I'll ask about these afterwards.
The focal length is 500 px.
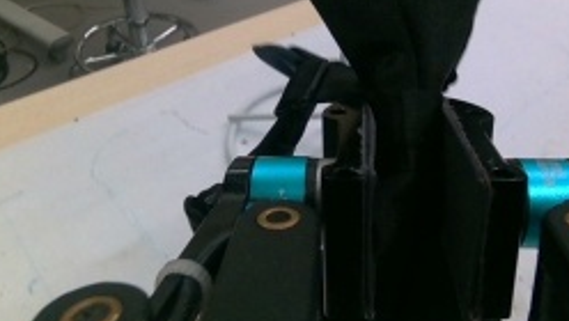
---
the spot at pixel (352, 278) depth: 3.2 inches
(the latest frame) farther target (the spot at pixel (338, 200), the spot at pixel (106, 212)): the spot at pixel (106, 212)
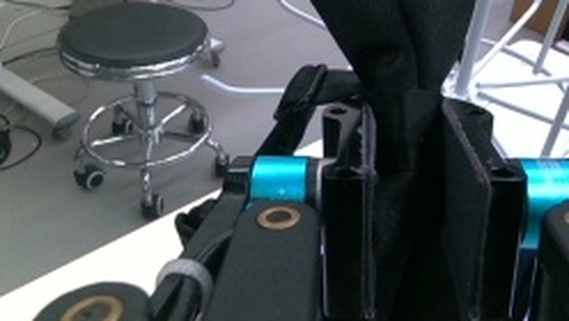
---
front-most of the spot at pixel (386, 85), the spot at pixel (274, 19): the spot at pixel (386, 85)
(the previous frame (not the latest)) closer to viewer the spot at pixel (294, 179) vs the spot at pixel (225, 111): the spot at pixel (294, 179)
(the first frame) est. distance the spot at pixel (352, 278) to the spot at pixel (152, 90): 13.8 inches
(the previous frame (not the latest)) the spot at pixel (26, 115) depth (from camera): 16.2 inches
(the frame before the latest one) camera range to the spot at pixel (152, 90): 15.9 inches
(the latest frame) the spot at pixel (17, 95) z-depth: 62.0 inches
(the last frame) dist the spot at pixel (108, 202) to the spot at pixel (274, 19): 47.1 inches
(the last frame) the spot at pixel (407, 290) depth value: 3.4 inches
